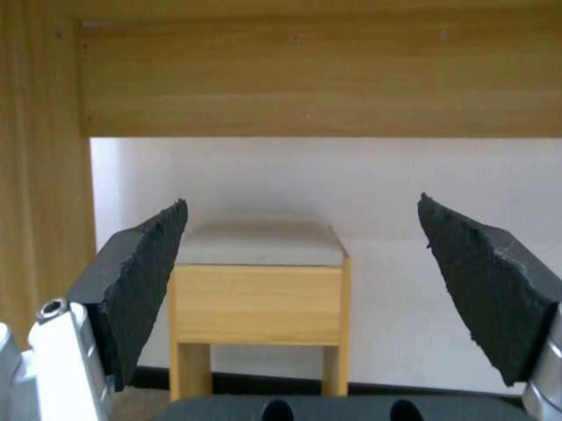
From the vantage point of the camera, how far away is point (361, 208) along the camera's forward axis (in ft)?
2.51

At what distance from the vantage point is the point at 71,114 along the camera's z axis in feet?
2.16

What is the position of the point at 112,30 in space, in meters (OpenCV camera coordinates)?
(-0.402, -0.323, 0.676)

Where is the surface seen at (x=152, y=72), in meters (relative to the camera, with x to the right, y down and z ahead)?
(-0.307, -0.249, 0.681)

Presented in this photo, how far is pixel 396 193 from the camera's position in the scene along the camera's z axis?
2.471 ft

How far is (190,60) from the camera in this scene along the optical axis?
0.67 meters

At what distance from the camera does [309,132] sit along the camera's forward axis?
0.68 meters

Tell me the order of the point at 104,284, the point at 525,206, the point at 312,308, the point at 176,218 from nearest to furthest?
the point at 104,284 < the point at 176,218 < the point at 312,308 < the point at 525,206

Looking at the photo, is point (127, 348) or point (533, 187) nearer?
point (127, 348)

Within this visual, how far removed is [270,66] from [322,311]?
42.6 centimetres

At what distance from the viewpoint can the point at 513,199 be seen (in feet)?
2.39

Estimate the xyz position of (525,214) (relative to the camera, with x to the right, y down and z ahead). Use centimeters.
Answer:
(63.1, 0.7, 72.9)

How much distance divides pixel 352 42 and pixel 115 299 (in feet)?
2.23

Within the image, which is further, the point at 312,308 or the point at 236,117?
the point at 236,117

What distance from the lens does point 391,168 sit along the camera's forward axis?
747 millimetres

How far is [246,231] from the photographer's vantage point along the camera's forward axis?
0.61m

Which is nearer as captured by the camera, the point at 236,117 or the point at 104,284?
the point at 104,284

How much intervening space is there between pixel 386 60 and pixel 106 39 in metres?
0.66

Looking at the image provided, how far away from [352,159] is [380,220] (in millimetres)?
144

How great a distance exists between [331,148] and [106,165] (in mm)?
639

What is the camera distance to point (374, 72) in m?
0.65

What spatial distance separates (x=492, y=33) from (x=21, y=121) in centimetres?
97.6

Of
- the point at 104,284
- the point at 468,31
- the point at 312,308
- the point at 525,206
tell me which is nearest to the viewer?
the point at 104,284
